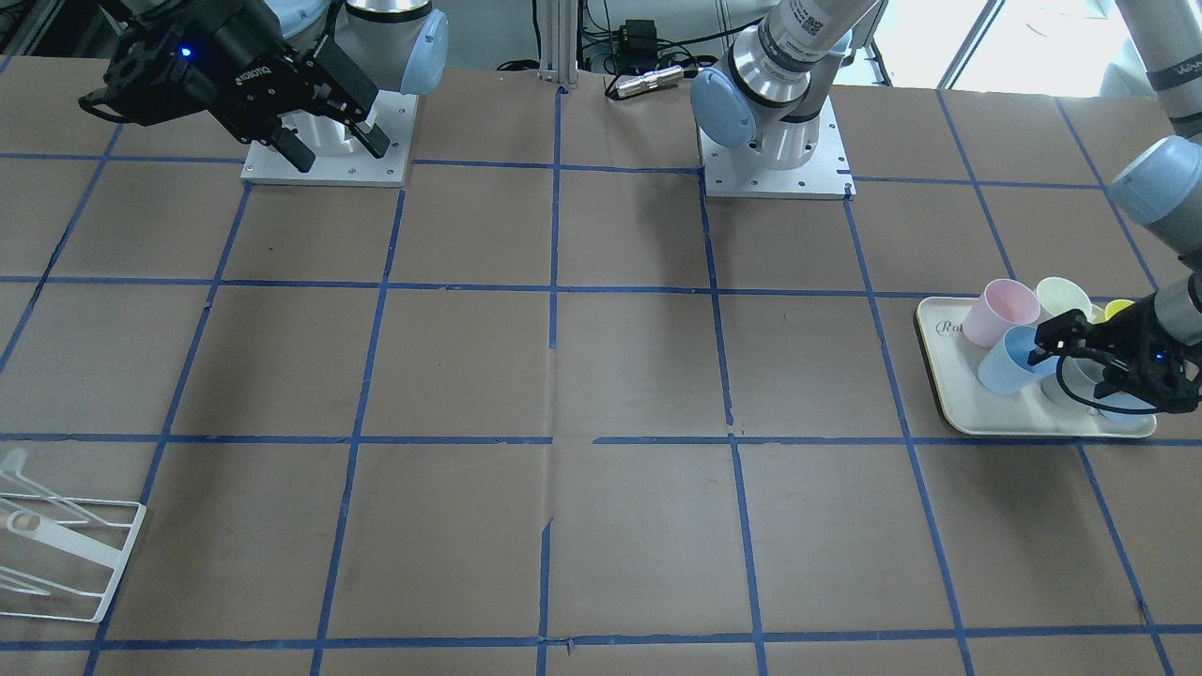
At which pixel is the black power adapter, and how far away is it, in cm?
(640, 35), 227.5 cm
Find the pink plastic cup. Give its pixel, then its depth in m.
(1004, 304), 0.934 m
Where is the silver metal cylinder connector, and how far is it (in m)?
(669, 77), 1.199 m
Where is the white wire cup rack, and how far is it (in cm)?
(106, 529), 77.0 cm
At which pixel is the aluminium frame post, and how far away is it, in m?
(558, 18), 1.088 m
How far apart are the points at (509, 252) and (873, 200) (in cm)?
60.9
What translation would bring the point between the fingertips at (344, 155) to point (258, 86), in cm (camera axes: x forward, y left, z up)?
-7.0, 3.9, 3.3
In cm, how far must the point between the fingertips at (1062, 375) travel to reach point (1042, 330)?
8.8
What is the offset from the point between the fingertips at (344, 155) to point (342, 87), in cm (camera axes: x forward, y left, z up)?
-9.0, -3.4, 2.5
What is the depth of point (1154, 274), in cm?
103.5
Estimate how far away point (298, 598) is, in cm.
74.4
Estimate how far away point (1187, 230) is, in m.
0.60
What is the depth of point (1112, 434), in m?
0.90
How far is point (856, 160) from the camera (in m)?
1.13
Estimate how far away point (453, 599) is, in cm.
75.1
